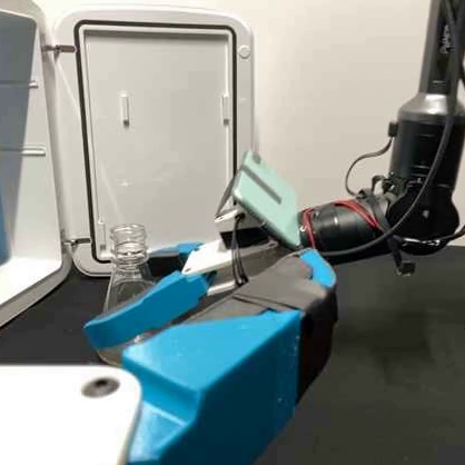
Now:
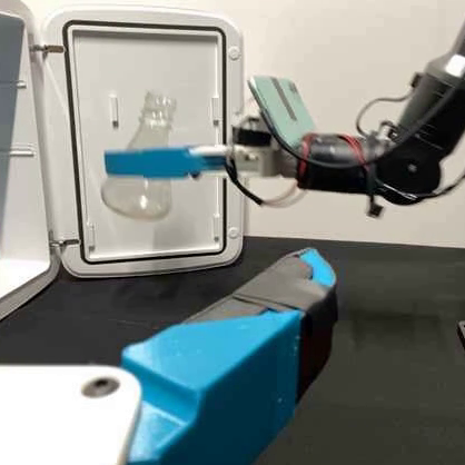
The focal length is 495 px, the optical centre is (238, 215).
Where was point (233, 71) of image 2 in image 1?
[243, 70]
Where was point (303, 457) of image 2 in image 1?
[315, 456]
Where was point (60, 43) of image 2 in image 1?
[71, 43]
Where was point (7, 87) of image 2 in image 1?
[19, 87]
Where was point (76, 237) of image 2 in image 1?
[87, 236]
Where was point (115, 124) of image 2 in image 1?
[125, 123]
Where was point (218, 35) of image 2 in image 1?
[228, 33]
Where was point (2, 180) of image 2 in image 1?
[14, 180]
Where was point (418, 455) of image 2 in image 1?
[433, 455]
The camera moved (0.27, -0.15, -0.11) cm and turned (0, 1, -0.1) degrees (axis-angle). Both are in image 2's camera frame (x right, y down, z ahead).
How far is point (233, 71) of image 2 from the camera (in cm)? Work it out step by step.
Match in image 1: (243, 70)
Lens distortion: small
Corrected for the turn = (243, 70) rotated by (0, -1, 0.1) degrees = (235, 70)
Shift in x = 235 − 233 = 2 px, too small to triangulate
Depth ≈ 67.4 cm
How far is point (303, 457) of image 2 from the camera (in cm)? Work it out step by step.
Match in image 1: (315, 456)
Lens distortion: small
Corrected for the turn = (315, 456) rotated by (0, -1, 0.1) degrees = (306, 456)
Shift in x = 306 − 303 = 3 px, too small to triangulate
Depth ≈ 36.8 cm
